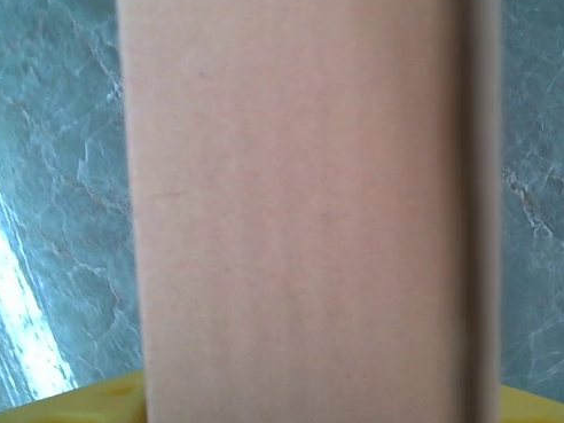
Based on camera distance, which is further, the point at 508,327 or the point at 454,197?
the point at 508,327

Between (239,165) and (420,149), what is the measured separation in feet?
0.069

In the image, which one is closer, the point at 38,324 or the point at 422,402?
the point at 422,402

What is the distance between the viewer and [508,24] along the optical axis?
0.151 meters

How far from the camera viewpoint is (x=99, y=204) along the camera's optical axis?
0.147 metres

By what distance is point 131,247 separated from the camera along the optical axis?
0.148m

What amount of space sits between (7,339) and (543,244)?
18.6 cm

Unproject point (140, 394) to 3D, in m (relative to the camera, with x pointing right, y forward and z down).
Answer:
(-0.024, 0.076, 0.031)

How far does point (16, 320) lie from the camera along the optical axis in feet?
0.484

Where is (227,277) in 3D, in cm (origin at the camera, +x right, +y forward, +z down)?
(-0.6, 5.3, 0.8)

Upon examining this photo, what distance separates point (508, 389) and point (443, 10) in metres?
0.065

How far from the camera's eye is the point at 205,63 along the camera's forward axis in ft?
0.168

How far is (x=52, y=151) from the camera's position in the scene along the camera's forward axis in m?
0.145

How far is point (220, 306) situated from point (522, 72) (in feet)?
0.481

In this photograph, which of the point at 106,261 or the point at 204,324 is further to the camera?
the point at 106,261

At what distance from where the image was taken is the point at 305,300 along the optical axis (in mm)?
53

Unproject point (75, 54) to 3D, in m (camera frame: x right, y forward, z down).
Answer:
(-0.066, 0.144, -0.050)

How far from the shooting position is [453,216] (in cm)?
5.3

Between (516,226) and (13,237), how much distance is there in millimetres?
170

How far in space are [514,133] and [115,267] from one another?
14.3cm

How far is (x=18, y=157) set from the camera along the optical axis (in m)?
0.145
